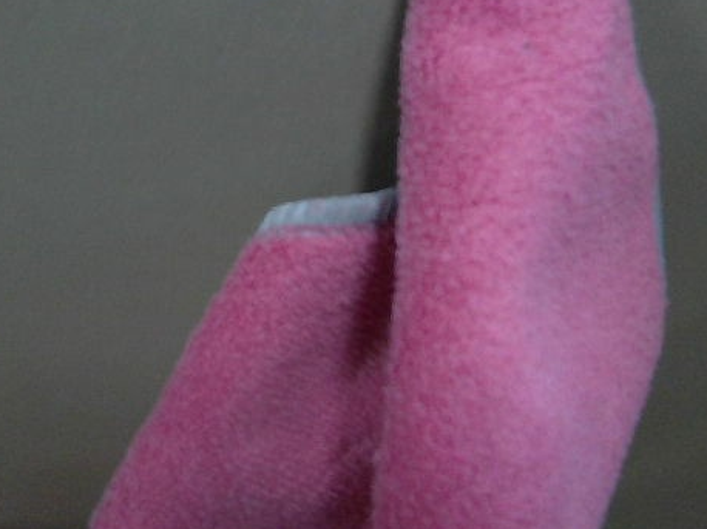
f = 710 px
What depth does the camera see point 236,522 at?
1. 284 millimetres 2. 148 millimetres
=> 2.
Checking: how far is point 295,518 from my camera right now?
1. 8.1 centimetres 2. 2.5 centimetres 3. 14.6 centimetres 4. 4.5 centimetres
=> 3.
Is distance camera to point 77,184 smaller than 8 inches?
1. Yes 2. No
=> 1.
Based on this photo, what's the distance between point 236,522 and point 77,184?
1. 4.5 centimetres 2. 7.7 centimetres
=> 2.
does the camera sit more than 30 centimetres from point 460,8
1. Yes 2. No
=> 2.
